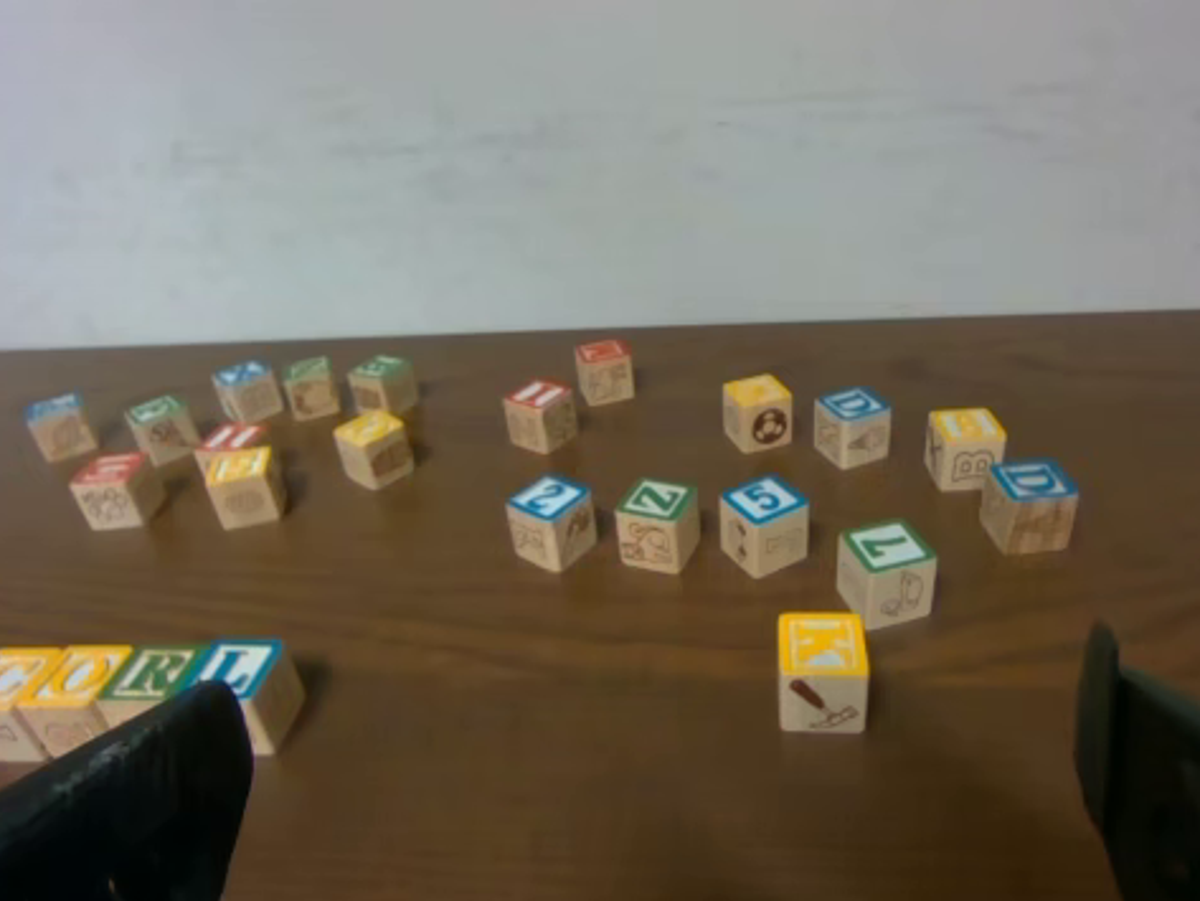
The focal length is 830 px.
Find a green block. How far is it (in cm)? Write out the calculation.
Position in the image: (660, 498)
Edge pixels: (627, 494), (687, 504)
Size in the image = √((687 - 627)² + (504 - 494)²) = 61 px
True size ≈ 2.8 cm
Distance = focal length · true size / size in the image = 830 · 2.8 / 61 = 38.1 cm
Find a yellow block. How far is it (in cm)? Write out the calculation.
Position in the image: (823, 635)
Edge pixels: (780, 644), (863, 644)
Size in the image = 863 - 780 = 83 px
True size ≈ 2.9 cm
Distance = focal length · true size / size in the image = 830 · 2.9 / 83 = 29.0 cm
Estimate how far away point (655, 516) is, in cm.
36.5
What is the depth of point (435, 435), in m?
0.510
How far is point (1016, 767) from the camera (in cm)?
27.4
